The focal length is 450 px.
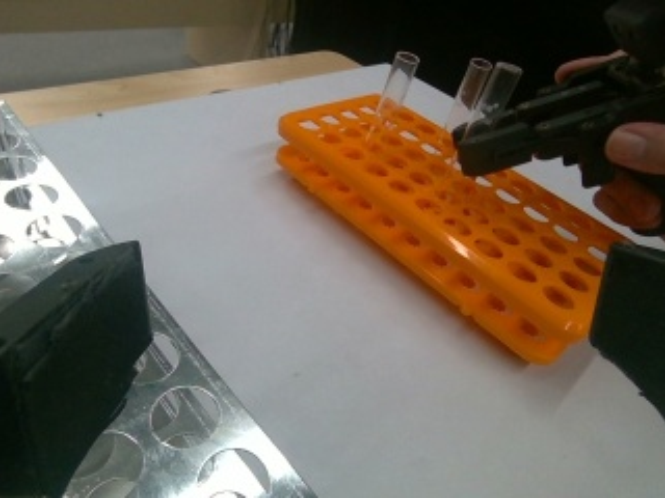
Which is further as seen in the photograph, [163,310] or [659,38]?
[659,38]

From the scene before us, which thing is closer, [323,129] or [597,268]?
[597,268]

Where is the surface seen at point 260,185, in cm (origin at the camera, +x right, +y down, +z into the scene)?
(-5.5, -4.9, 34.6)

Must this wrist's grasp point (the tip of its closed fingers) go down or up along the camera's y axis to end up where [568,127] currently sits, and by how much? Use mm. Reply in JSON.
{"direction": "up", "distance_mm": 67}

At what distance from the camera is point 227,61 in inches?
76.72

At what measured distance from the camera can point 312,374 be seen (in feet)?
0.763

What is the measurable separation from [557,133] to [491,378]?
5.51 inches

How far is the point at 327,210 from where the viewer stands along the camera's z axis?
13.38 inches

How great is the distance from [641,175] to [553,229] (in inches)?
2.21

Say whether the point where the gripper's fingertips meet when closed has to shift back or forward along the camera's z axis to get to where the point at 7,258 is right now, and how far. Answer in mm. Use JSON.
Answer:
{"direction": "forward", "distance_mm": 41}

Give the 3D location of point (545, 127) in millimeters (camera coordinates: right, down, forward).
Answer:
(116, -66, 248)

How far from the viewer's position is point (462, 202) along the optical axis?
29.6 centimetres

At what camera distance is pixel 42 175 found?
0.620 feet

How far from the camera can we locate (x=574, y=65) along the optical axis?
0.959 feet

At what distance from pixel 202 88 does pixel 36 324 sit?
486 mm

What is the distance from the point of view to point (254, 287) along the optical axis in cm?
26.8

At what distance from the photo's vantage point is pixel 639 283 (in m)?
0.080

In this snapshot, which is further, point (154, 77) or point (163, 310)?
point (154, 77)

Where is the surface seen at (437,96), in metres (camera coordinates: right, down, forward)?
(0.130, -0.189, 0.561)

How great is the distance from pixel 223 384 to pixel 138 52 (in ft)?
7.818

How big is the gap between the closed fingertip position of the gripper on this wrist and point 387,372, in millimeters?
149

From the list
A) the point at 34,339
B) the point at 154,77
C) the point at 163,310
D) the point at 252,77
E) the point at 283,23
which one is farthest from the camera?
the point at 283,23

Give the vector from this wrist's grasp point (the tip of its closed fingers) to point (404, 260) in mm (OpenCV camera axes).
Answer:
(39, 5, 180)

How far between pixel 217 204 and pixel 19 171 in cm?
14.0

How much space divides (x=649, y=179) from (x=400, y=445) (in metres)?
0.212

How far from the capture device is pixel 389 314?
0.276 meters

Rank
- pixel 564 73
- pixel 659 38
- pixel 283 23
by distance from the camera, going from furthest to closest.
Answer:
pixel 283 23 → pixel 564 73 → pixel 659 38
